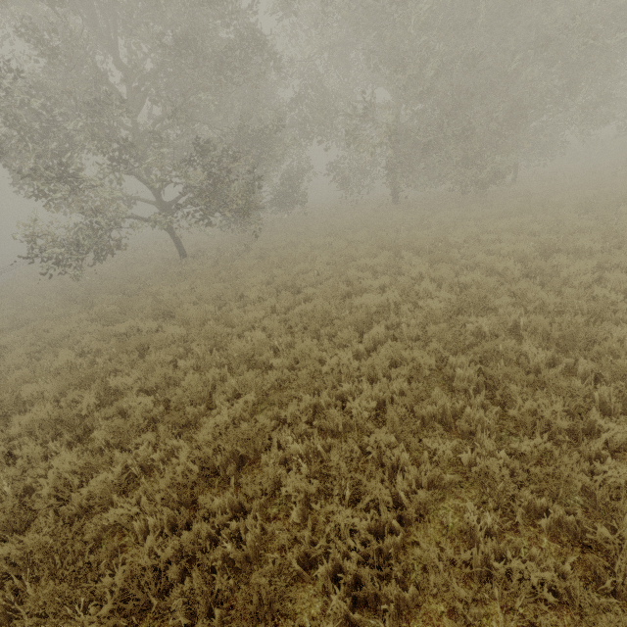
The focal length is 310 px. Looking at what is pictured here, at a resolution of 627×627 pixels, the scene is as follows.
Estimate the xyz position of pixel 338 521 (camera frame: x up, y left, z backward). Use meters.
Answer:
(-2.07, -0.25, -3.12)

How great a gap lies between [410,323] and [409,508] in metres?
4.01

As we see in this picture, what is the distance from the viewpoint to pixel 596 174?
16.3 meters

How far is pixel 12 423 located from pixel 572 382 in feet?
33.1

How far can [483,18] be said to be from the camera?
13.2 m

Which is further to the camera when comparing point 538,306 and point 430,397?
point 538,306

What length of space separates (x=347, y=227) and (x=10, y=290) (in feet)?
72.4

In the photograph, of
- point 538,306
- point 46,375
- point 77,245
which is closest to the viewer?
point 538,306

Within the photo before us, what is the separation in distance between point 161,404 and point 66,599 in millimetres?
3356

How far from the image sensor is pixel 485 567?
2723 millimetres

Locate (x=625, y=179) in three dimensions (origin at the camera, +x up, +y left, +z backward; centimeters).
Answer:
(610, -1422, -1429)

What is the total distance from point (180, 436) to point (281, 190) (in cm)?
1918

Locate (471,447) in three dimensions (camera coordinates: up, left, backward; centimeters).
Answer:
(-166, -196, -388)

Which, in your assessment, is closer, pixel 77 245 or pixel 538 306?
pixel 538 306

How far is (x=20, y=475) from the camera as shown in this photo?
16.0 feet

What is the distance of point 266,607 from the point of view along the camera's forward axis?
271 centimetres

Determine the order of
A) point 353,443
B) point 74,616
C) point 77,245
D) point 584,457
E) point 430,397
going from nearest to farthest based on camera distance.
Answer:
point 74,616
point 584,457
point 353,443
point 430,397
point 77,245

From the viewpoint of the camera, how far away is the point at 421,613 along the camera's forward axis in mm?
2717

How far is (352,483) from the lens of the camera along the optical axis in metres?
3.63

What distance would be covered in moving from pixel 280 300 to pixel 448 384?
5806 millimetres

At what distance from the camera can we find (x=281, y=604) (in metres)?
2.96

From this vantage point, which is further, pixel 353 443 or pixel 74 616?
pixel 353 443

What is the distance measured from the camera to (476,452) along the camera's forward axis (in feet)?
12.1
